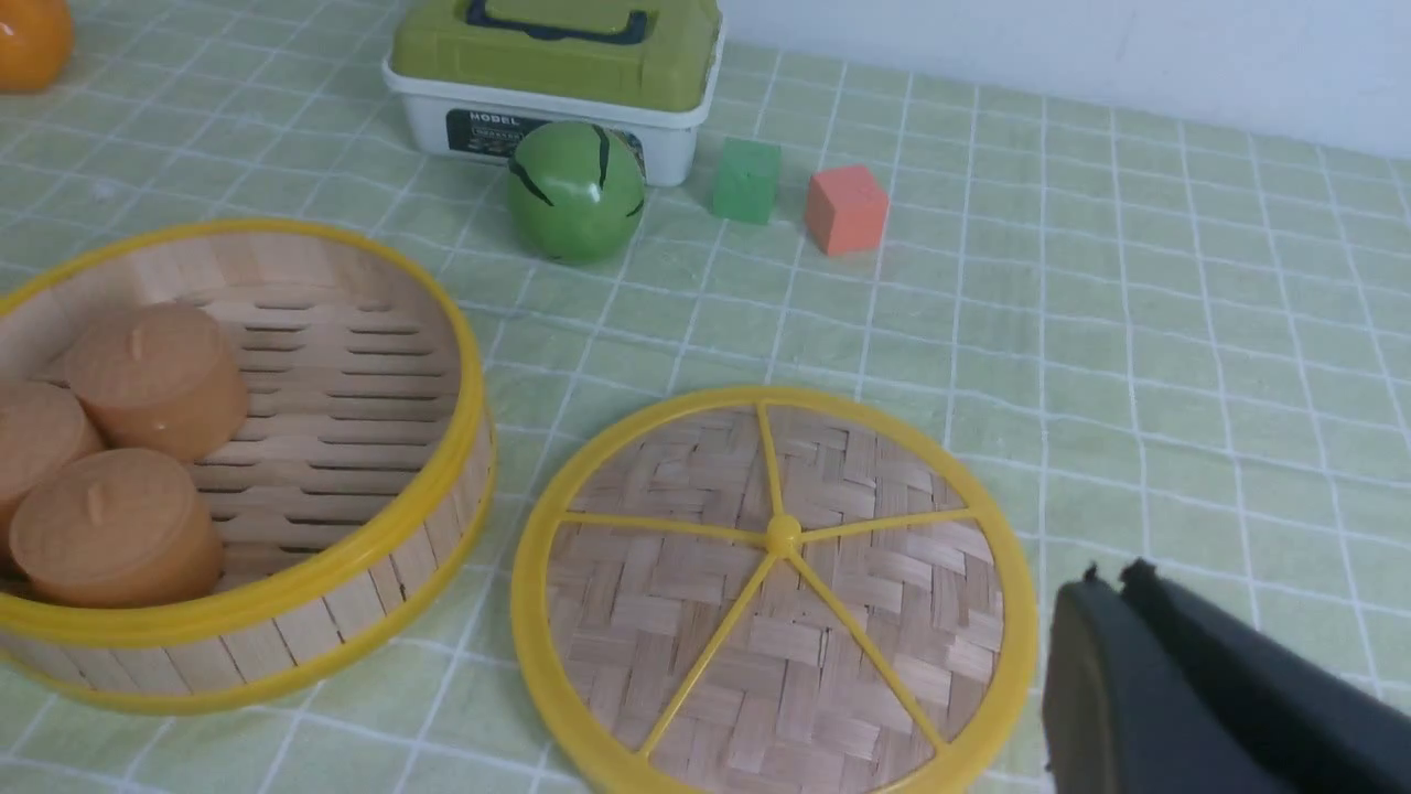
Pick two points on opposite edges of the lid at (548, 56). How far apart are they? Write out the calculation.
Physical size ≈ 18.4 cm
Edge pixels: (391, 56), (712, 56)
Size in the image = 712 - 391 = 321 px
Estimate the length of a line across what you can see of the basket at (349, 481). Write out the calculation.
Physical size ≈ 21.3 cm
Edge pixels: (247, 220), (247, 704)
Size in the image = 704 - 220 = 484 px
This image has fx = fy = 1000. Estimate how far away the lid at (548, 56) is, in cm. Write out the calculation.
Depth = focal length × physical size / size in the image = 1000 × 18.4 / 321 = 57.3 cm
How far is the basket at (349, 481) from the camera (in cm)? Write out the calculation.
Depth = focal length × physical size / size in the image = 1000 × 21.3 / 484 = 44.0 cm
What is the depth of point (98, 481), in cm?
34.9
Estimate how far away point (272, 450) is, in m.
0.41
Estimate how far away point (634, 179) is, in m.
0.55
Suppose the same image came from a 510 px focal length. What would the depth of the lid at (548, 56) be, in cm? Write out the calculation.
Depth = focal length × physical size / size in the image = 510 × 18.4 / 321 = 29.2 cm
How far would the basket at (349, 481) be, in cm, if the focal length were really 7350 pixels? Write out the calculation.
Depth = focal length × physical size / size in the image = 7350 × 21.3 / 484 = 323.5 cm
